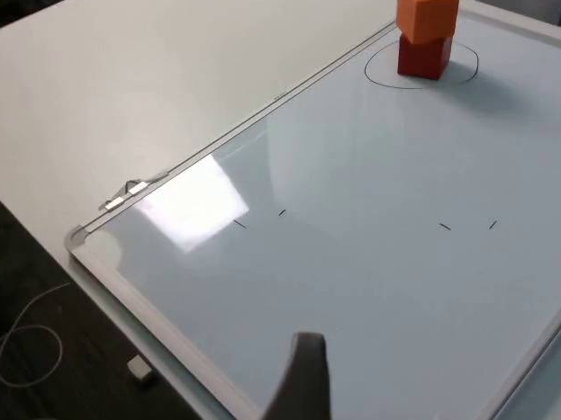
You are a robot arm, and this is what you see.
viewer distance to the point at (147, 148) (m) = 0.622
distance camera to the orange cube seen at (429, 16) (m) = 0.596
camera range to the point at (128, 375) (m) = 1.241
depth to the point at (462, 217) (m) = 0.505
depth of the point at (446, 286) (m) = 0.456
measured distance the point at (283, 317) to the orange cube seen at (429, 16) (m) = 0.366
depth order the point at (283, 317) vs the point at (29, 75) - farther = point at (29, 75)
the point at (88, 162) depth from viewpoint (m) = 0.612
